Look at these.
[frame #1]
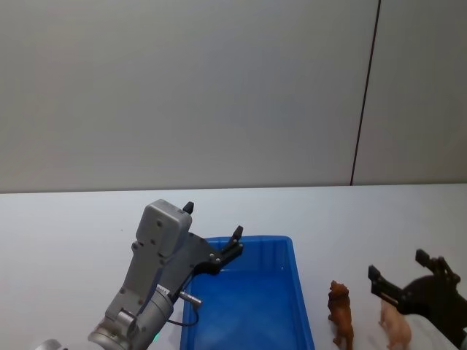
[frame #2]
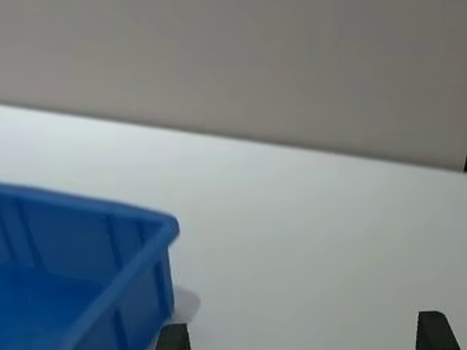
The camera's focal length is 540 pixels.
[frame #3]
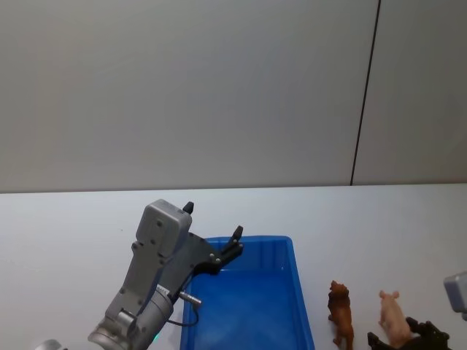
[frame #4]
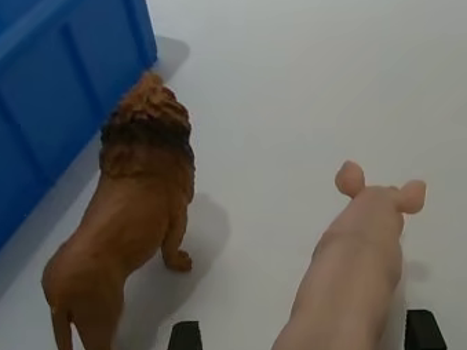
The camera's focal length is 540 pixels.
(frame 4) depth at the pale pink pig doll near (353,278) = 6.3 in.
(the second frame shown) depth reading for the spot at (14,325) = 15.0 in.
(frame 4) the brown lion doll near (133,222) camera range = 7.0 in.
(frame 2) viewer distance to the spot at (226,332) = 14.4 in.
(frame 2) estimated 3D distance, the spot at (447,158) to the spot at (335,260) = 7.8 in.
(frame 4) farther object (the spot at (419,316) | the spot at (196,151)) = The spot at (196,151).
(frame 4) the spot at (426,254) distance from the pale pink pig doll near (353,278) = 2.6 in.
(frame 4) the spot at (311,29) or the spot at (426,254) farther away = The spot at (311,29).
